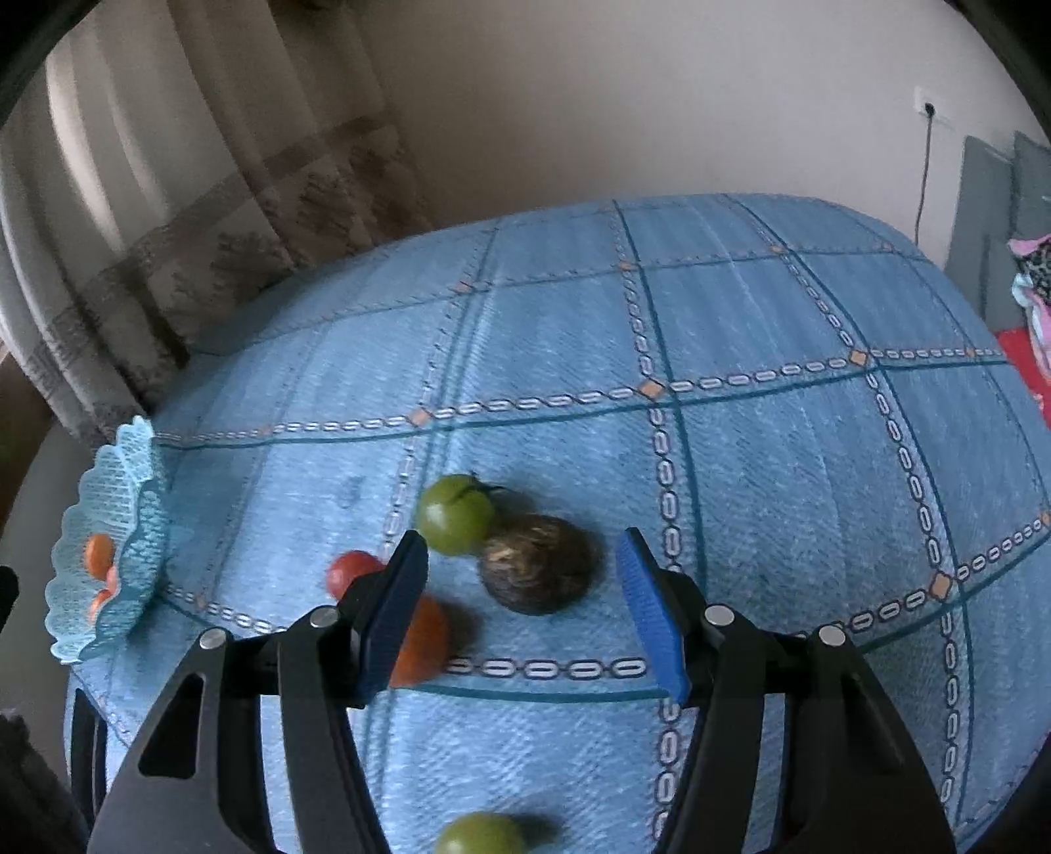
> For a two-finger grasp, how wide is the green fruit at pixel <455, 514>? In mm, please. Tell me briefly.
Roughly 35 millimetres.
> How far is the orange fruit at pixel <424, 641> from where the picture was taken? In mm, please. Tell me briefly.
About 124 millimetres from the camera.
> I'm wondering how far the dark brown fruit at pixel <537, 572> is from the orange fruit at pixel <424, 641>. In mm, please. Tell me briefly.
Around 47 millimetres.
